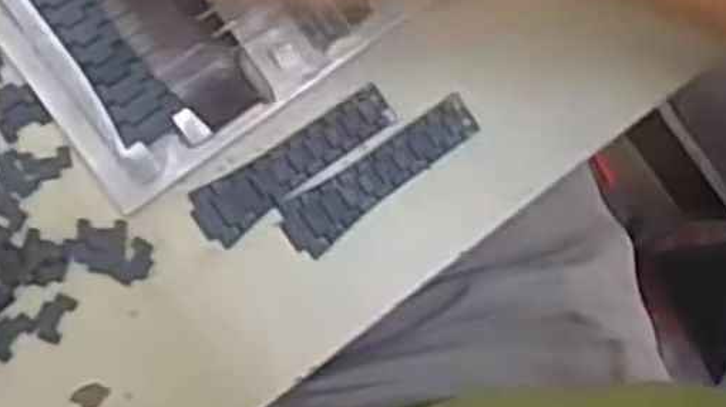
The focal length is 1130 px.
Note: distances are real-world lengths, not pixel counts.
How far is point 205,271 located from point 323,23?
104 mm

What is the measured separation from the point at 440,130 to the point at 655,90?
0.088 meters

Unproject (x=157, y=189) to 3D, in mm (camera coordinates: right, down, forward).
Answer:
(-76, -5, 421)

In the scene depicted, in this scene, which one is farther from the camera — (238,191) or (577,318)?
(577,318)

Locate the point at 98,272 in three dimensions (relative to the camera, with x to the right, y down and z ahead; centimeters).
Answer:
(-9.8, 2.6, 42.3)

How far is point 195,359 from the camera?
0.430 metres

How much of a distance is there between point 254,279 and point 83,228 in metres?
0.066

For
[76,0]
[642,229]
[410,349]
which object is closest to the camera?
[76,0]

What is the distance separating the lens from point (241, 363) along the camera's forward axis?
1.415 ft

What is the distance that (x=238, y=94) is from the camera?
0.415 m

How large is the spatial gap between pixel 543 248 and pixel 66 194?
0.287m

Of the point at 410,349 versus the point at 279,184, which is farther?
the point at 410,349

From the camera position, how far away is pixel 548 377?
0.585 metres

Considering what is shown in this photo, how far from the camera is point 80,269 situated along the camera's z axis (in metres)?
0.422

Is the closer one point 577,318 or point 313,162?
point 313,162

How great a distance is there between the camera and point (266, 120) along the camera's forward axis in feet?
1.407

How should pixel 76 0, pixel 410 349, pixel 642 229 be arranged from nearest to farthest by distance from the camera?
pixel 76 0 → pixel 410 349 → pixel 642 229

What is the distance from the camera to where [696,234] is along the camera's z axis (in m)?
1.023

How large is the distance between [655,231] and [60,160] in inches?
29.38

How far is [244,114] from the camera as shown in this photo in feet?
1.381

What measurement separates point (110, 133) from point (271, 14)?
0.074 m

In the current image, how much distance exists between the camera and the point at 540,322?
0.598 m

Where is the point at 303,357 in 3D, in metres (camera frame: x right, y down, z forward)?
(-0.023, 0.059, 0.434)
